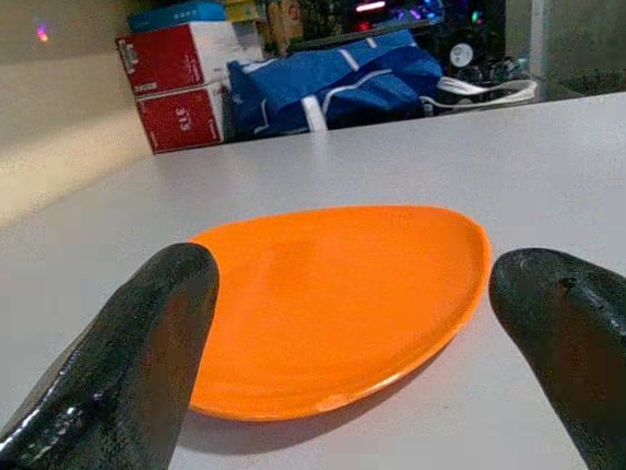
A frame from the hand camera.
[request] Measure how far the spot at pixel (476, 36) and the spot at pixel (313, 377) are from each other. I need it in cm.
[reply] Roughly 90.5 cm in a straight line.
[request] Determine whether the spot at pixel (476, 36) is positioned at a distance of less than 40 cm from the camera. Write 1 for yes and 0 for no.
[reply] 0
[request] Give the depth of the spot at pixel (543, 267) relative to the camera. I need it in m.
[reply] Roughly 0.084 m.
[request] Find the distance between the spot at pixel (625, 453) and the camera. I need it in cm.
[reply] Maybe 6.5 cm.
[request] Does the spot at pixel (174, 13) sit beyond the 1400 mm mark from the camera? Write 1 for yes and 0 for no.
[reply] 0
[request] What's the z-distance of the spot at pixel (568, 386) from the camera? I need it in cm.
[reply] The depth is 7.7 cm.
